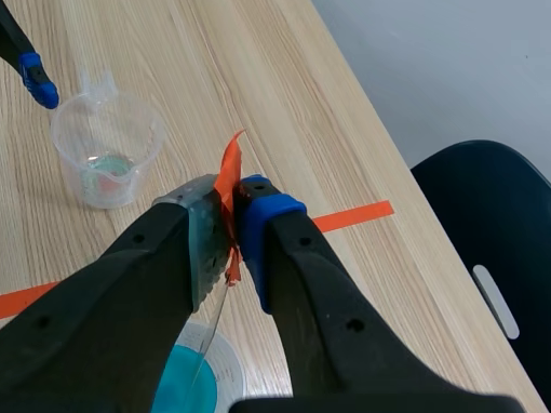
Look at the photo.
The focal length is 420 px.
For this image, is the camera closer to the spot at <320, 306> or not, when compared with the spot at <16, 269>? (yes/no)
=> Yes.
please estimate depth for the spot at <361, 68>
Tell me briefly.
=> Somewhere near 41.9 inches.
Need the closer of the spot at <452, 109> and the spot at <446, 318> to the camera. Tell me briefly.
=> Should be the spot at <446, 318>.
How far does the camera sit from the spot at <532, 78>? Tell me briefly.
=> I'd say 37.5 inches.
Give me the depth of the spot at <132, 114>. Tell me briefly.
=> Its depth is about 18.0 inches.
